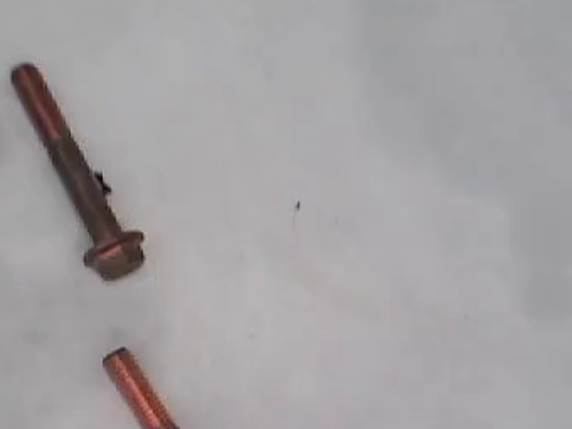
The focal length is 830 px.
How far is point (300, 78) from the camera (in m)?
0.321
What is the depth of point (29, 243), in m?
0.253
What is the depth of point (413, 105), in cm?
34.4
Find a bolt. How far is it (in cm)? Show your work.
Pixel: (115, 256)
Edge pixels: (20, 100), (128, 272)
Size in pixels = sqrt((128 - 20)^2 + (272 - 100)^2) = 203 px
True size: about 6.5 cm
Depth = focal length * true size / size in pixels = 830 * 6.5 / 203 = 26.6 cm
